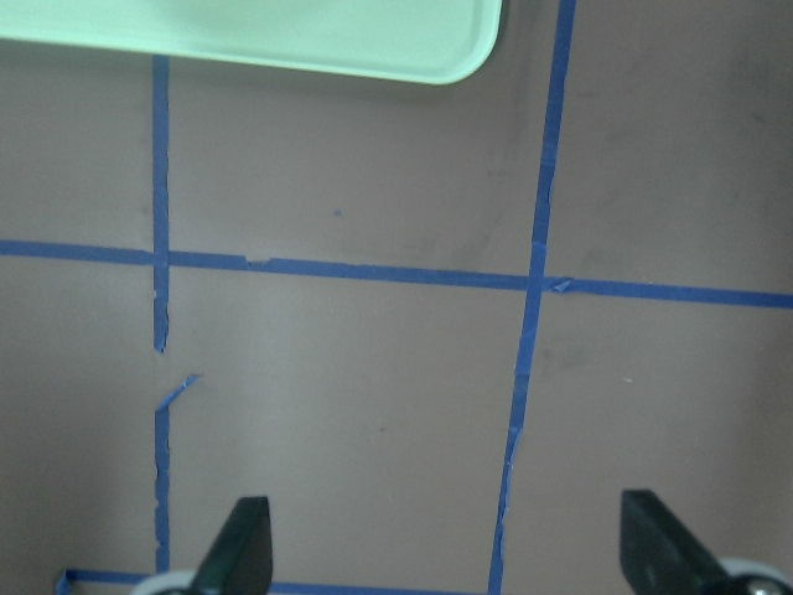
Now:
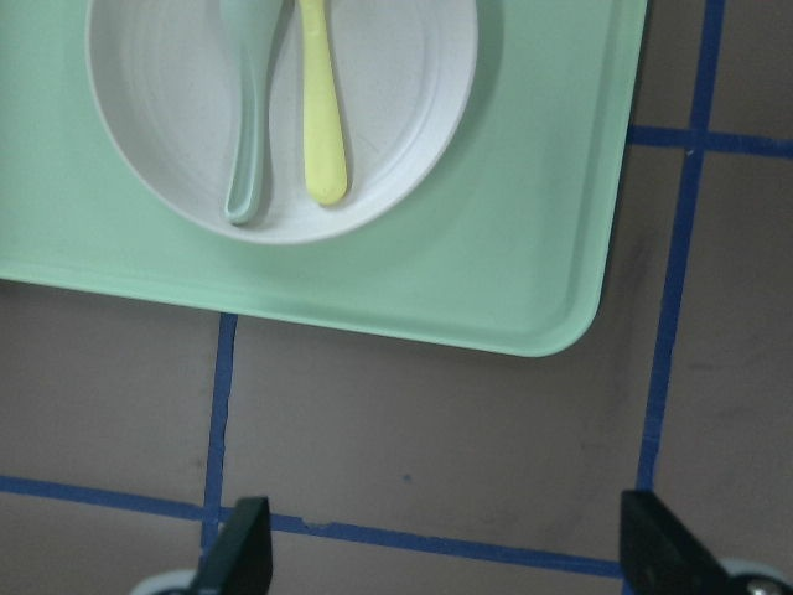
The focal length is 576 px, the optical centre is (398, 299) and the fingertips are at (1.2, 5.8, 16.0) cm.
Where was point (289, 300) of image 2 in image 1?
[216, 44]
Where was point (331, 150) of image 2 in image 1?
out of view
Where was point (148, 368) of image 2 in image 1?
[87, 121]
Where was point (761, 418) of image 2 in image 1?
[640, 140]
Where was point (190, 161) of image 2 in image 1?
out of view
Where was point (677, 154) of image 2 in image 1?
out of view
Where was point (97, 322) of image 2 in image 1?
[34, 76]
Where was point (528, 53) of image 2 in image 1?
out of view
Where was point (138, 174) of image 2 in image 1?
out of view
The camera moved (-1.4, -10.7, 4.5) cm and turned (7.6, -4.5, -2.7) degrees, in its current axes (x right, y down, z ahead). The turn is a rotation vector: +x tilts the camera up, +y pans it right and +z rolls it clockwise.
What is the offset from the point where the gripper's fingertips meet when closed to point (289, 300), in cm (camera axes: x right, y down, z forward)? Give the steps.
Match in image 1: (216, 44)
Lens distortion: small
Without the rotation = (216, 44) rotated by (-7.6, 4.5, 2.7) degrees = (282, 128)
Parallax in y = 128 − 300 = -172 px
Pixels from centre = 128 − 299 = -171 px
Depth = (focal length × move down − pixels from centre × move ahead) / parallax = (576 × (-10.7) − (-171) × 4.5) / (-172) = (-6163.2 − (-769.5)) / (-172) = -5393.7 / (-172) = 31.4 cm
Right of the camera = (x − centre x) × depth / focal length = (289 − 398) × 31.4 / 576 = -5.9 cm
Down from the camera = (y − centre y) × depth / focal length = (300 − 299) × 31.4 / 576 = 0.1 cm
From the fingertips = (right, down, depth) − fingertips = (-5.9, 0.1, 31.4) − (1.2, 5.8, 16.0) = (-7.1, -5.7, 15.4) cm
Would the fingertips close on that exact spot? no
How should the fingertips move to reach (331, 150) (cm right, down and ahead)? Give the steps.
Match in image 1: out of view, so can't triangulate
Depth ≈ 30.2 cm
Right of the camera = (x − centre x) × depth / focal length = (331 − 398) × 30.2 / 576 = -3.5 cm
Down from the camera = (y − centre y) × depth / focal length = (150 − 299) × 30.2 / 576 = -7.8 cm
From the fingertips = (right, down, depth) − fingertips = (-3.5, -7.8, 30.2) − (1.2, 5.8, 16.0) = (-4.7, -13.6, 14.2) cm
Would the fingertips close on that exact spot? no
